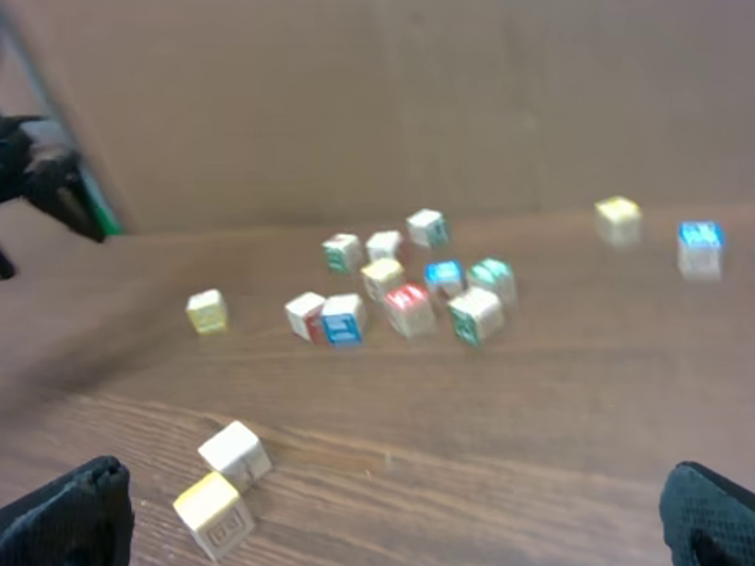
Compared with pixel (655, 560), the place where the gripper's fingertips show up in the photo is higher.
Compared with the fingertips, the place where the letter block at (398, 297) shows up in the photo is higher.
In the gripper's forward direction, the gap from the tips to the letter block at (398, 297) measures 33.8 cm.
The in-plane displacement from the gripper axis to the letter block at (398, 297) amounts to 1.2 cm left and 12.2 cm down.
